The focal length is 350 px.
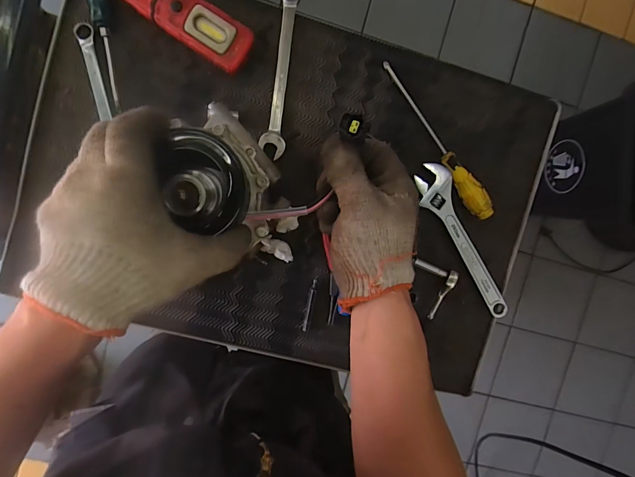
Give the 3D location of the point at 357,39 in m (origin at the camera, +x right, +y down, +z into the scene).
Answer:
(0.053, -0.266, 0.471)

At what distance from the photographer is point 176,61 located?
449 mm

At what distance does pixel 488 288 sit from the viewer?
510 millimetres

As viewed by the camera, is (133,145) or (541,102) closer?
(133,145)

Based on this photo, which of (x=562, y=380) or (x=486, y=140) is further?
(x=562, y=380)

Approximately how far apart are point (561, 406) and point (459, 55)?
1584 mm

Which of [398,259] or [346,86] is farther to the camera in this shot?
[346,86]

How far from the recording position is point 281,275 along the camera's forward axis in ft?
1.600

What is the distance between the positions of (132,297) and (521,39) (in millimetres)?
1590

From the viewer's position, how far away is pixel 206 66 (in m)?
0.456

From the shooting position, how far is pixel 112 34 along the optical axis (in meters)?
0.431

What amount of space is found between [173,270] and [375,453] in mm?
237

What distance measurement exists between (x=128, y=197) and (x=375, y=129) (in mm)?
353

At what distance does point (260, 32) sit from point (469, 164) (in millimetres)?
340

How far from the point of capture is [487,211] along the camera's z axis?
0.488 metres

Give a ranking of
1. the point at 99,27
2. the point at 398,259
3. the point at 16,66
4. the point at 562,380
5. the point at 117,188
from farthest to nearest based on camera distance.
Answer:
the point at 562,380, the point at 16,66, the point at 99,27, the point at 398,259, the point at 117,188

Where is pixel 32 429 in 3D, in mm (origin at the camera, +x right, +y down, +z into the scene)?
(-194, 130, 239)

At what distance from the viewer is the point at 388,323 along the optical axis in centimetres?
29.4

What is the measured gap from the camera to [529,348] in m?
1.513

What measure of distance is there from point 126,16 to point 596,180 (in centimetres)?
130.3

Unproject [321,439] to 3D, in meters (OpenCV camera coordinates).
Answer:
(0.004, 0.217, 0.381)

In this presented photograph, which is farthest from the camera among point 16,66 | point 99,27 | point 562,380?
point 562,380

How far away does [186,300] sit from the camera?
0.479 meters
